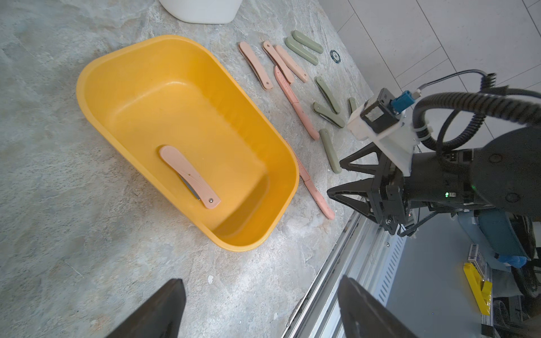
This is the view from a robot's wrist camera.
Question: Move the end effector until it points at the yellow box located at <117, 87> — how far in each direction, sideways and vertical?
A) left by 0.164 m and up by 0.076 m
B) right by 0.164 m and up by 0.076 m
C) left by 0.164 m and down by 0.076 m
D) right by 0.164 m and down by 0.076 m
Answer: A)

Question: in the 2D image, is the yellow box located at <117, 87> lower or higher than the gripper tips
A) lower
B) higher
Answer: B)

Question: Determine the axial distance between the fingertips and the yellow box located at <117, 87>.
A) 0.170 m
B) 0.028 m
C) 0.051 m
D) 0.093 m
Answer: A)

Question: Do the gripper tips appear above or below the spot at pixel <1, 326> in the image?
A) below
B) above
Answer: B)

